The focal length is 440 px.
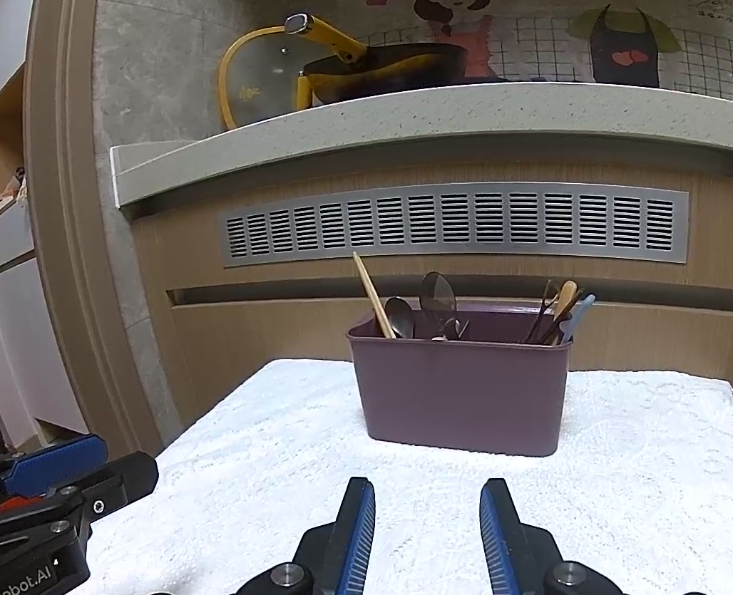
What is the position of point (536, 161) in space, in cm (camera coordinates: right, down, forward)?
(17.3, -15.1, 42.7)

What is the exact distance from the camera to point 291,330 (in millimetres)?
605

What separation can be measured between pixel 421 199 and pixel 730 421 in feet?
1.34

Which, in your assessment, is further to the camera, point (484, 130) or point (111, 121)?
point (111, 121)

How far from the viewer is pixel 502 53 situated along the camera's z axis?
0.89 meters

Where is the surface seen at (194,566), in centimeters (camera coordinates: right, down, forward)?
(-13.4, 18.8, 26.0)

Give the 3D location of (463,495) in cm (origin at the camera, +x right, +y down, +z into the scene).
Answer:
(7.3, 15.1, 30.5)

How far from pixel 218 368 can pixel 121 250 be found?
0.26 meters

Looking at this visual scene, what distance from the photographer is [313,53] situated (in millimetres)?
900

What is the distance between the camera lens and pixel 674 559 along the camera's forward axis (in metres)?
0.19

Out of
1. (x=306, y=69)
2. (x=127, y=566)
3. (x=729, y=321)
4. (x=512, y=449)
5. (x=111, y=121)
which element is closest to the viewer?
(x=127, y=566)

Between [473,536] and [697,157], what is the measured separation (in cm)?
43.5

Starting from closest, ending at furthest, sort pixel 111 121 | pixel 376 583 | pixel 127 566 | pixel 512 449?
pixel 376 583 → pixel 127 566 → pixel 512 449 → pixel 111 121

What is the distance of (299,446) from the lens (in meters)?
0.40

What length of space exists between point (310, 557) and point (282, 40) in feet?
3.31

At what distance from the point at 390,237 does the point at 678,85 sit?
0.83m

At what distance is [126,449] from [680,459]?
793 millimetres

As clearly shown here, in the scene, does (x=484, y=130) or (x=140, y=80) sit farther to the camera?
(x=140, y=80)

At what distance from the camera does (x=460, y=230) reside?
0.48 metres

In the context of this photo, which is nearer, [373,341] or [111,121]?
[373,341]

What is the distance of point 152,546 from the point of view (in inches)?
11.09

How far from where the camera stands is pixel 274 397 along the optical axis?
1.655 feet

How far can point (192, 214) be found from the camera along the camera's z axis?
618mm
